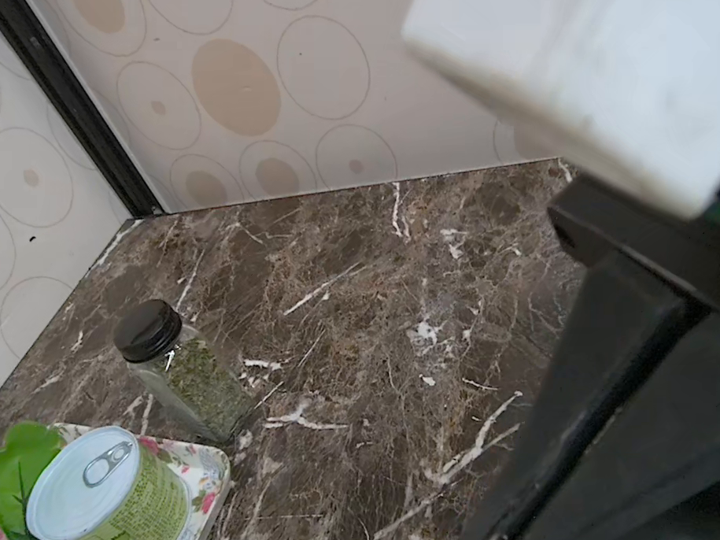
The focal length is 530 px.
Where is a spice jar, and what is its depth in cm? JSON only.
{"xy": [181, 368], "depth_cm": 35.9}
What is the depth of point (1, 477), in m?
0.320
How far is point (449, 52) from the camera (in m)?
0.053
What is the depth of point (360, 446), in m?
0.371
